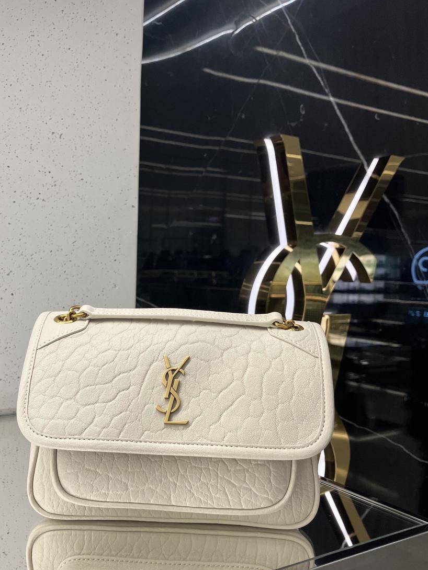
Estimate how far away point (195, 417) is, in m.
0.537
